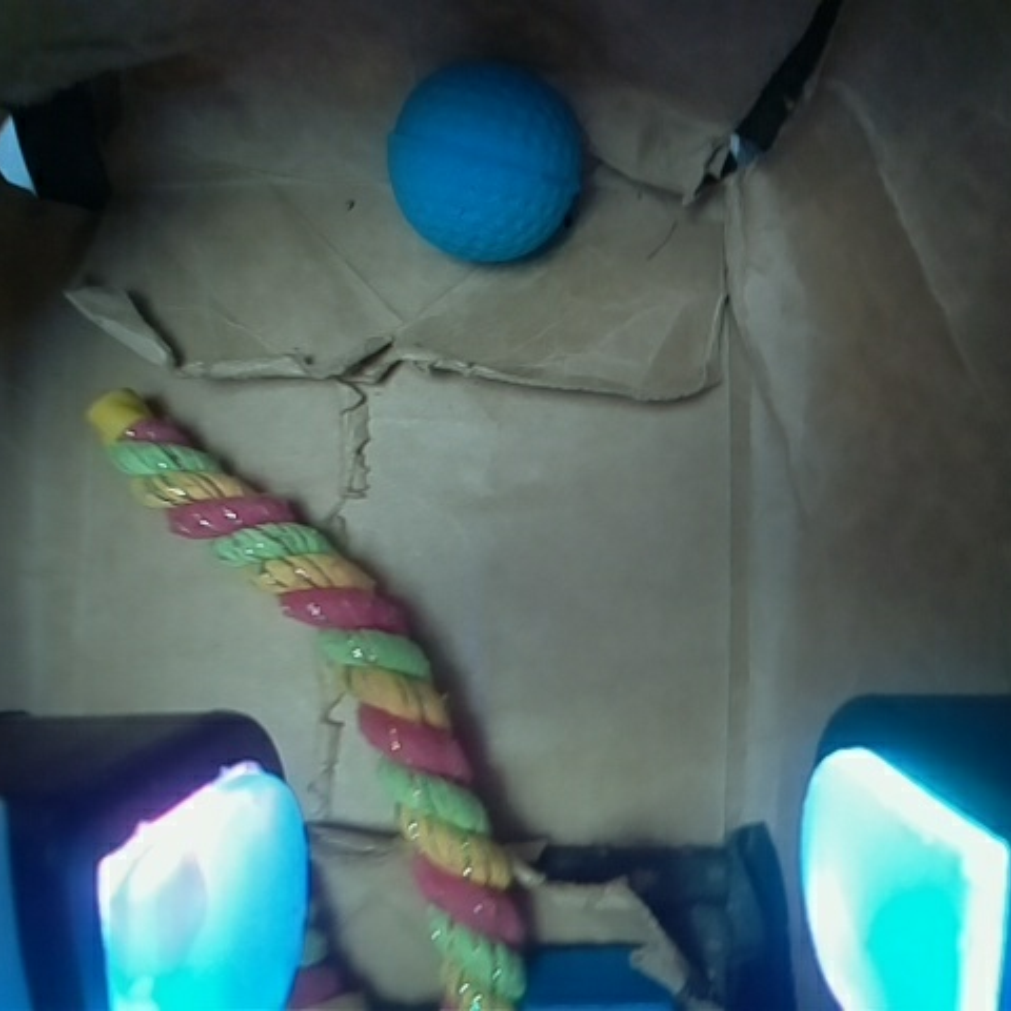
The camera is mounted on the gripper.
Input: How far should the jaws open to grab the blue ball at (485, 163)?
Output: My estimate is 1.6 inches.
